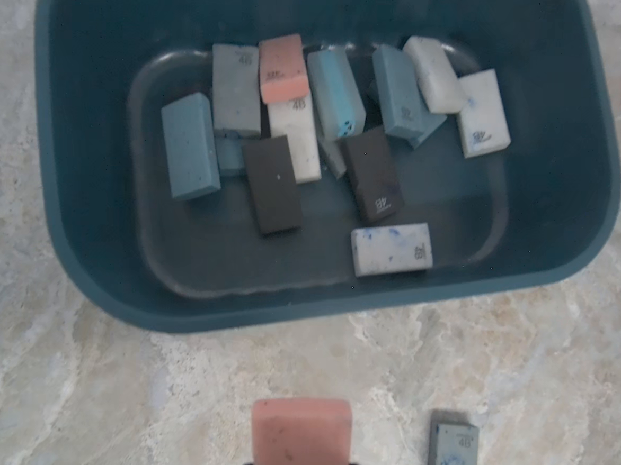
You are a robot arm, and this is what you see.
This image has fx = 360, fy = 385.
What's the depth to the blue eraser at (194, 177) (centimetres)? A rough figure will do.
17 centimetres
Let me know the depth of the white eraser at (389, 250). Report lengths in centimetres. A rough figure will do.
20 centimetres
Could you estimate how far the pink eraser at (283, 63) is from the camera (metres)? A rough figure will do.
0.19 metres
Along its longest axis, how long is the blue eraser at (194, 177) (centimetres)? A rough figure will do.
5 centimetres
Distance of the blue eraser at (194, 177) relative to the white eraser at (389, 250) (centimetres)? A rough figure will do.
11 centimetres
